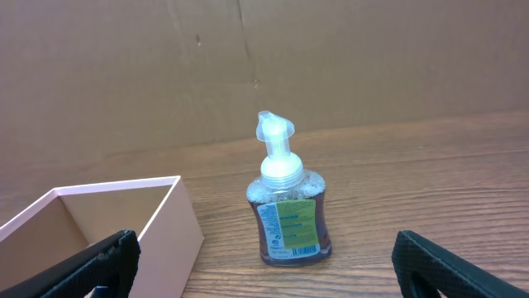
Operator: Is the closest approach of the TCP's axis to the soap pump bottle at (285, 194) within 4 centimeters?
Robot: nope
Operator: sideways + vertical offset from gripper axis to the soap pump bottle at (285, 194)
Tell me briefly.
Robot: Go 2.2 centimeters right and 7.8 centimeters down.
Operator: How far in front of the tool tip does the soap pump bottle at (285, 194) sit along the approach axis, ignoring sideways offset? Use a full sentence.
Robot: The forward offset of the soap pump bottle at (285, 194) from the gripper's fingertips along the gripper's axis is 14.7 centimeters.
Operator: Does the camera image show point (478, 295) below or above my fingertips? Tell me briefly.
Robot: In the camera image, point (478, 295) is below the fingertips.
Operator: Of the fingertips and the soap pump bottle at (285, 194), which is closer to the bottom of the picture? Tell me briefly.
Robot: The fingertips are closer to the bottom edge than the soap pump bottle at (285, 194).
